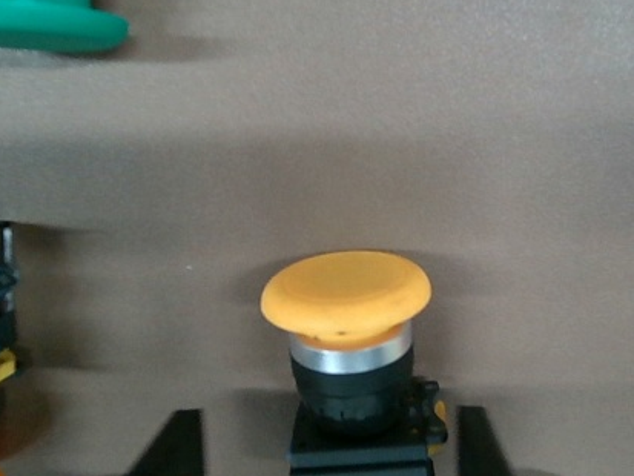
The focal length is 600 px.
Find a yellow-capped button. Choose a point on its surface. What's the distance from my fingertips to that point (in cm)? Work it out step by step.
Where the fingertips would meet: pixel (331, 434), depth ≈ 16.4 cm
Yellow-capped button: pixel (344, 301), depth ≈ 12.9 cm
Ahead = object depth - fingertip depth = 12.9 - 16.4 = -3.5 cm
Right of the fingertips ≈ 0.5 cm
Down from the fingertips ≈ -4.2 cm
Straight-line distance = sqrt(ahead^2 + right^2 + down^2) = sqrt((-3.5)^2 + 0.5^2 + (-4.2)^2) = 5.5 cm
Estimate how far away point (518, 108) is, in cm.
14.6
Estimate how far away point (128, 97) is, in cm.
14.7
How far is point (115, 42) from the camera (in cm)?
12.9
